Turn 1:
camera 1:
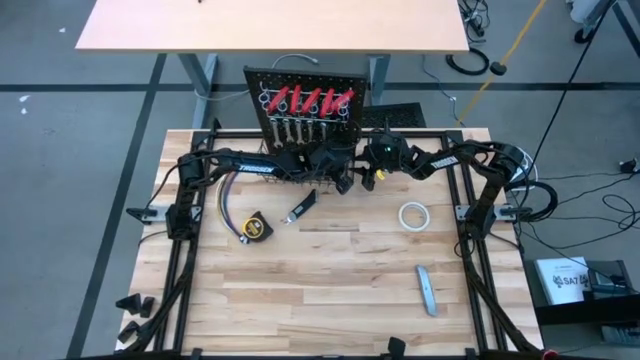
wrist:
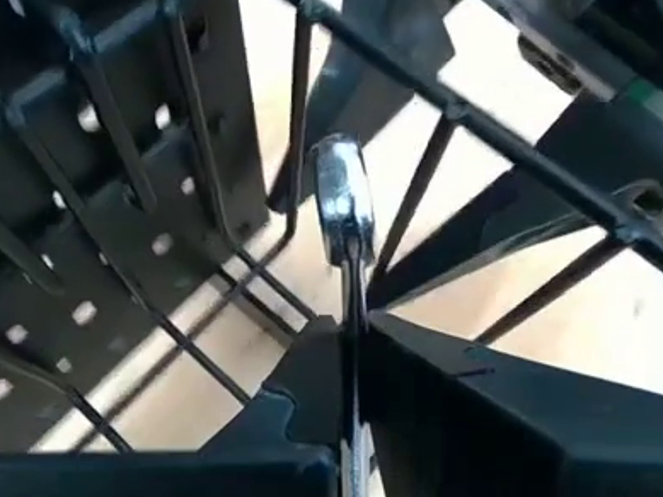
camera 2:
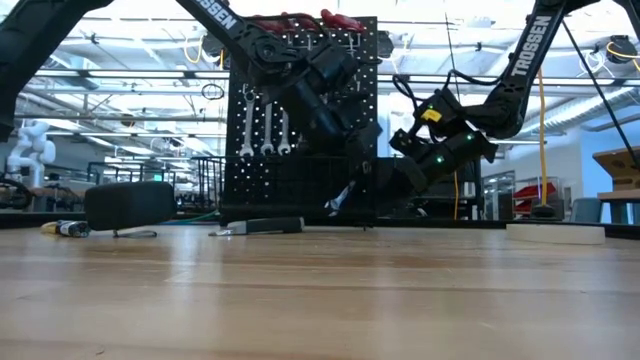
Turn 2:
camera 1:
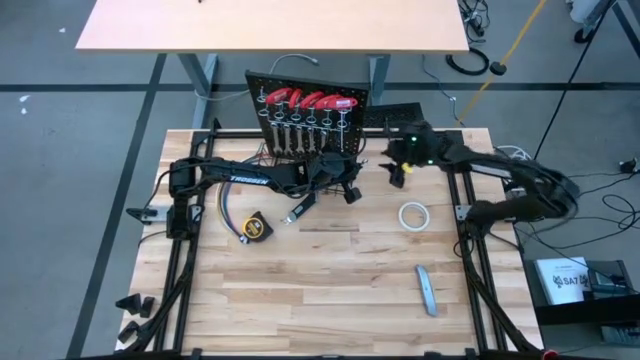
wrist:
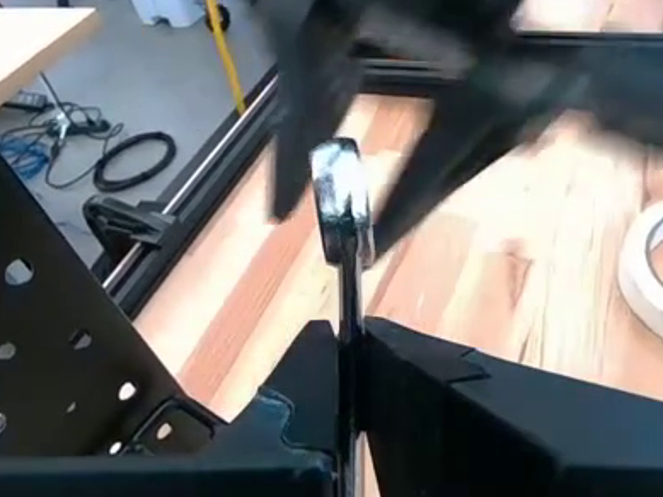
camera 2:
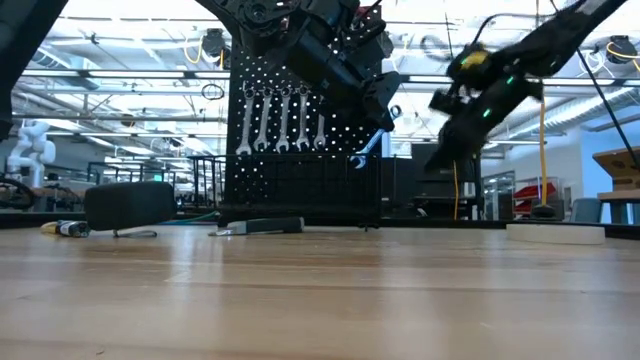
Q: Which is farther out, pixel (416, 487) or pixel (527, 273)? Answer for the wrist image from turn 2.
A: Pixel (527, 273) is further.
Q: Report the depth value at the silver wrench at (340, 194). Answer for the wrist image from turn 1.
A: Estimated at 9.2 cm.
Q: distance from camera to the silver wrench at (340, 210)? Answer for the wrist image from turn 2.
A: About 9.1 cm from the camera.
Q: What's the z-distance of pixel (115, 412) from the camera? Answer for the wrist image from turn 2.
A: Maybe 22.1 cm.
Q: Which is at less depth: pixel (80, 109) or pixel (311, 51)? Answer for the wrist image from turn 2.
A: The closer one is pixel (311, 51).
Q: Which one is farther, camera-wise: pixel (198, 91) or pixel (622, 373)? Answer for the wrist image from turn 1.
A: Pixel (622, 373), it's more distant.
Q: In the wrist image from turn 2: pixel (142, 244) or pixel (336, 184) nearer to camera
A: I'd say pixel (336, 184).
